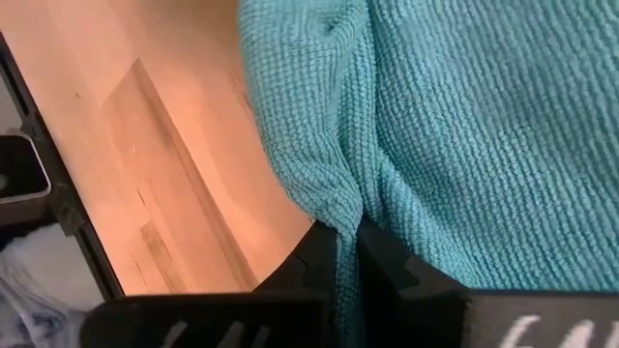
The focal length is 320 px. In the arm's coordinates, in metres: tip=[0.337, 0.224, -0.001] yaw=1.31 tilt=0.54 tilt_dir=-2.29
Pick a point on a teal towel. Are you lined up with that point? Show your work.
Teal towel: pixel (345, 205)
Spot straight below the gripper: (350, 224)
Error right in the picture ≈ 0.003 m
Error up in the picture ≈ 0.010 m
Picture right, in the arm's axes = (cos(yaw), sin(yaw)) = (cos(1.31), sin(1.31)) = (0.258, 0.966)
Picture up, in the arm's axes = (-sin(yaw), cos(yaw)) = (-0.966, 0.258)
Move = error right × picture right + error up × picture up = 0.003 × (0.258, 0.966) + 0.010 × (-0.966, 0.258) = (-0.009, 0.005) m
Target = tip + move = (0.337, 0.224) + (-0.009, 0.005) = (0.328, 0.229) m
Length of the move = √((-0.009)² + 0.005²) = 0.010 m
Lined up (within 0.02 m)? 0.010 < 0.02, so yes
